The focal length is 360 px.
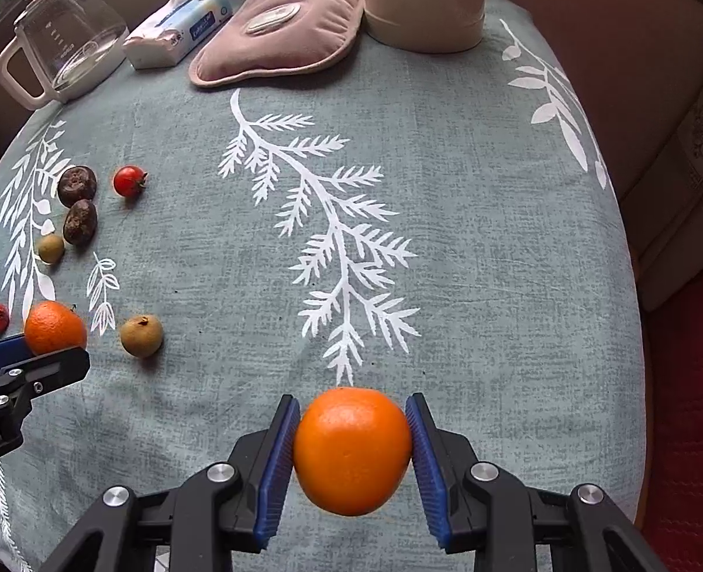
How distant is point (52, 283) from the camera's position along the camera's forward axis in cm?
24.1

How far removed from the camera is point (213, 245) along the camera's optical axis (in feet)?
0.745

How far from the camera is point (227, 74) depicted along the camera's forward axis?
0.929ft

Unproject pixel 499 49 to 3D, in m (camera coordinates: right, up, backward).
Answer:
(0.147, 0.241, -0.283)

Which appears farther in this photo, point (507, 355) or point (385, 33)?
point (385, 33)

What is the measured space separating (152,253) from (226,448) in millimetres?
148

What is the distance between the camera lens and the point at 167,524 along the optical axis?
0.186 ft

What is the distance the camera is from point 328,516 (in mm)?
159

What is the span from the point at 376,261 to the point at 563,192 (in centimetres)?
13.9

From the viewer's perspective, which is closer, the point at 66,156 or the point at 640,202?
the point at 66,156

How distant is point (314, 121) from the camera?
0.848 feet

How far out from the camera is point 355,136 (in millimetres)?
249

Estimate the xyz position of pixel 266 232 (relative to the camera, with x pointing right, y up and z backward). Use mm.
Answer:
(-54, 35, -225)

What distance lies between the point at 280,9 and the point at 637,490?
0.492 metres

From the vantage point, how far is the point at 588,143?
0.233 m

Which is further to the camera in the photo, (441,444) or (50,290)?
(50,290)

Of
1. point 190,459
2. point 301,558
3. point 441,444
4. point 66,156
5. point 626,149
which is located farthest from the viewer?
point 626,149

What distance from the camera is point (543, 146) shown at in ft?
0.742

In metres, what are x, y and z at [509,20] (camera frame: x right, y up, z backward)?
(0.186, 0.324, -0.315)

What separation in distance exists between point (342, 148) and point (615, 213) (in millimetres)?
210

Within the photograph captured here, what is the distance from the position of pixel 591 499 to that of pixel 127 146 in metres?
0.401

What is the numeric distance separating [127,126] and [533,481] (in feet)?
1.472

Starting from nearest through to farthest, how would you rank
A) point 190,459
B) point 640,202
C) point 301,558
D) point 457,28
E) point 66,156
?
1. point 301,558
2. point 190,459
3. point 457,28
4. point 66,156
5. point 640,202
